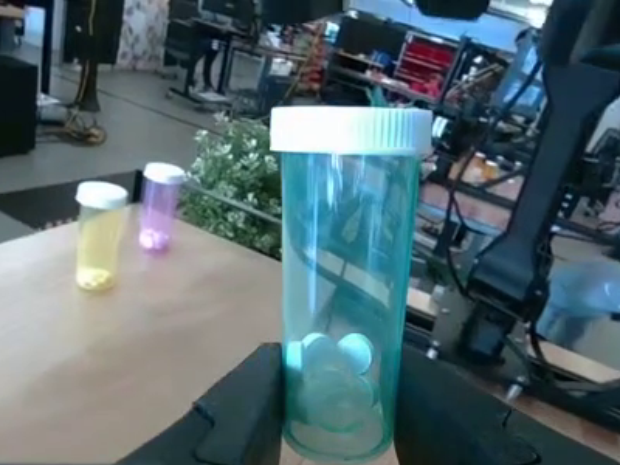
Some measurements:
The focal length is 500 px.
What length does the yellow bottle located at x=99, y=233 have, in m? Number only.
0.065

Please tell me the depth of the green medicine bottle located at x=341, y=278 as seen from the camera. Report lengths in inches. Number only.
3.4

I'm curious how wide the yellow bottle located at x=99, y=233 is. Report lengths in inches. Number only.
1.0

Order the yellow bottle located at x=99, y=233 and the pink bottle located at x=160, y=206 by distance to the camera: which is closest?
yellow bottle

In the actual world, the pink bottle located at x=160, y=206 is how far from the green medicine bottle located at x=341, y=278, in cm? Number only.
29.8

